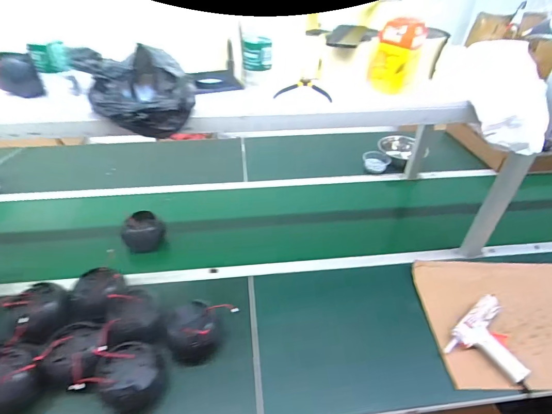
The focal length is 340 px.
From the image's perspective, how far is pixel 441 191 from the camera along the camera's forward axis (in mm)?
1415

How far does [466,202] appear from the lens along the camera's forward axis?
1.35 meters

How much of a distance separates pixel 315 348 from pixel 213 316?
1.321 ft

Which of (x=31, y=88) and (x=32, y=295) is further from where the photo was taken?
(x=32, y=295)

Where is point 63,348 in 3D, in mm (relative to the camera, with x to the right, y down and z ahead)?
(-453, 301, 717)

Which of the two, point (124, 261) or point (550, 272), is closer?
point (550, 272)

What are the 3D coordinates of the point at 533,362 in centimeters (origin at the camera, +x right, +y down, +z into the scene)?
(63.3, 38.1, 82.6)

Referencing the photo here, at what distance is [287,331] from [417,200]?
86.8 cm

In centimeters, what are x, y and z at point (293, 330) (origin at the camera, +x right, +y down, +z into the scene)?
(5.7, 39.5, 107.4)

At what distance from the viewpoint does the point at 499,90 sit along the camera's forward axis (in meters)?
0.74

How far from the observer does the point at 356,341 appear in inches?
37.45

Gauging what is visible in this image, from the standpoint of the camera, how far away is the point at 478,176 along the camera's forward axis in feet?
4.16

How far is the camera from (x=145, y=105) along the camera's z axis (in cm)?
62.1

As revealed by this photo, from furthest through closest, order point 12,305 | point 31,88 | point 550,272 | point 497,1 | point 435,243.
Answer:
point 435,243 > point 497,1 > point 550,272 > point 12,305 > point 31,88

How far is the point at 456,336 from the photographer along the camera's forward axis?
79.5cm

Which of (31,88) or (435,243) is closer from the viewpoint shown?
(31,88)

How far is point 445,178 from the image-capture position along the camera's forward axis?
1.36 metres

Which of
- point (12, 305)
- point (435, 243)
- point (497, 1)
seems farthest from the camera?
point (435, 243)

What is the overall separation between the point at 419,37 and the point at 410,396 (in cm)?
81.4

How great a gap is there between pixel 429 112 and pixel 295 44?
1.140 feet

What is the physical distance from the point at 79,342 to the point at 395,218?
54.51 inches

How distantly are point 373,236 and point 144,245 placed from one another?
1163mm

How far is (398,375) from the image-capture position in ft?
2.77
